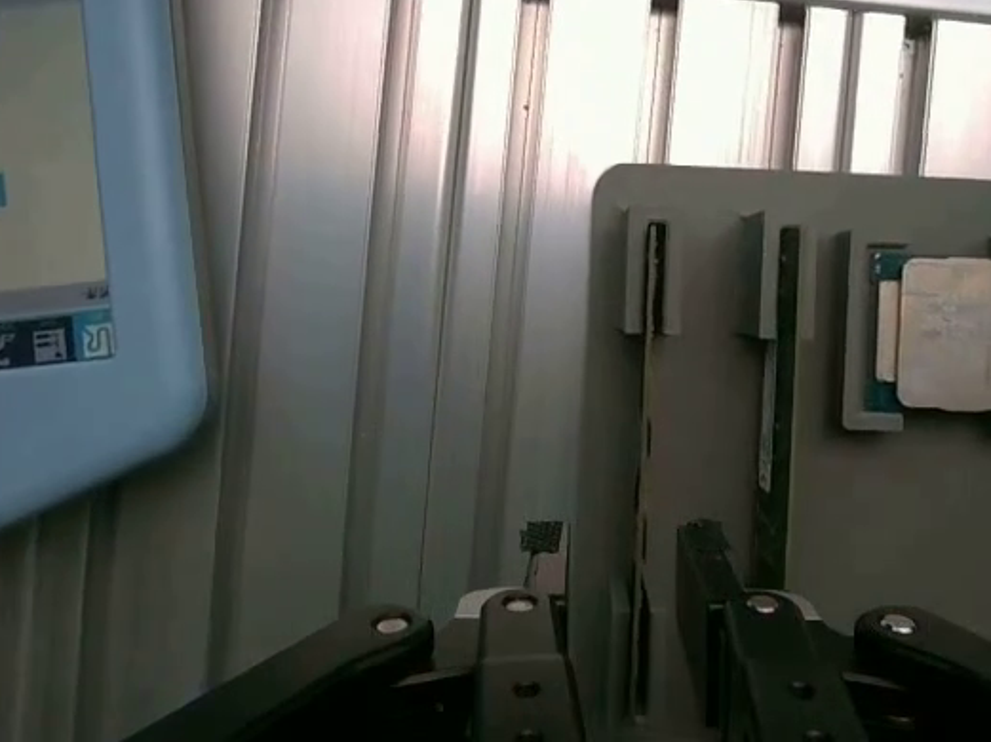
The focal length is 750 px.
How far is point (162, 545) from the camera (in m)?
0.226
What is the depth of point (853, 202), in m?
0.225
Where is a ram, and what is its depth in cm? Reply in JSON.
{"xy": [647, 423], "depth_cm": 21.7}
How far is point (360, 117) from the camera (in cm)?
22.9
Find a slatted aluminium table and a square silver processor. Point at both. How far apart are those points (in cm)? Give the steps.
Slatted aluminium table: pixel (428, 210), depth ~ 22.9 cm
Square silver processor: pixel (961, 333), depth ~ 21.1 cm
Difference in the image plane ~ 15.9 cm
Depth difference = 22.9 - 21.1 = 1.8 cm
Straight-line distance = sqrt(difference in the image plane**2 + depth difference**2) = sqrt(15.9**2 + 1.8**2) = 16.0 cm
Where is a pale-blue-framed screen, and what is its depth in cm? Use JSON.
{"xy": [48, 210], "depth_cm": 19.5}
